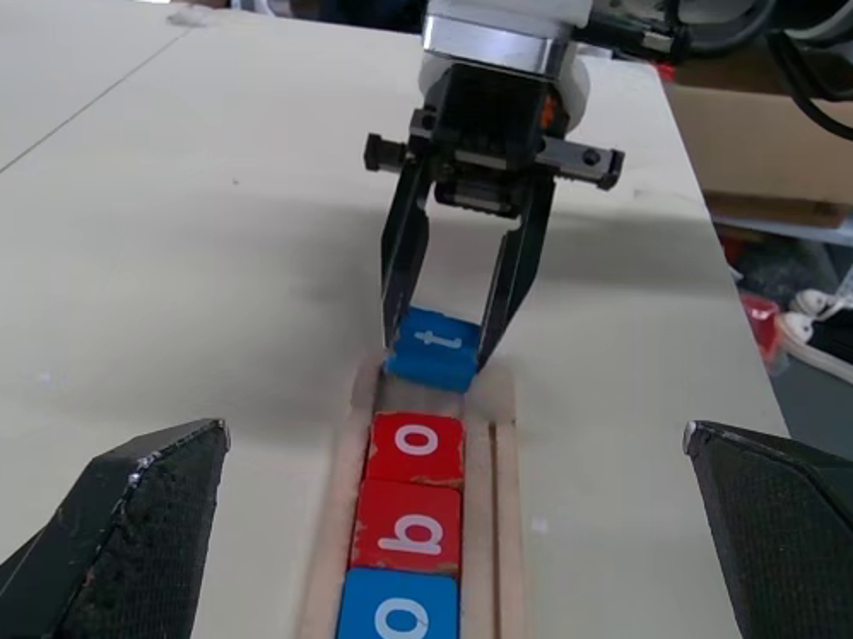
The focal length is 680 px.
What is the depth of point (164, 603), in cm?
7.6
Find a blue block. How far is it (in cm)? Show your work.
Position in the image: (399, 615)
Endpoints: (341, 620), (456, 631)
Size in the image = sqrt((456 - 341)^2 + (631 - 620)^2) = 116 px
True size: about 3.0 cm
Depth = focal length * true size / size in the image = 680 * 3.0 / 116 = 17.6 cm
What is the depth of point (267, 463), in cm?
22.7
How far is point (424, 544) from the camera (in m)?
0.194
